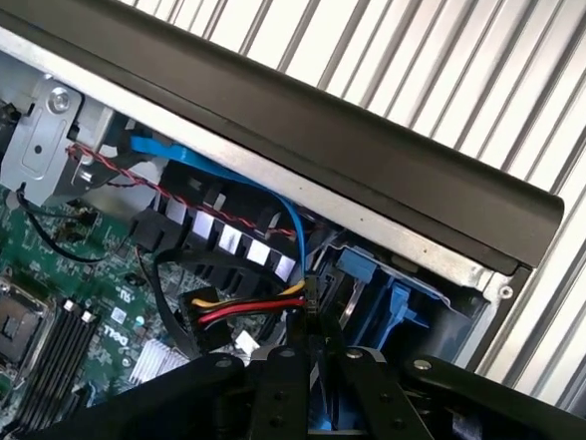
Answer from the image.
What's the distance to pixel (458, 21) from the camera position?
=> ~0.318 meters
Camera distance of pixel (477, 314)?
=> ~0.161 meters
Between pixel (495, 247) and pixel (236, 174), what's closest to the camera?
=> pixel (495, 247)
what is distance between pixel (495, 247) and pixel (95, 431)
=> ~0.143 meters
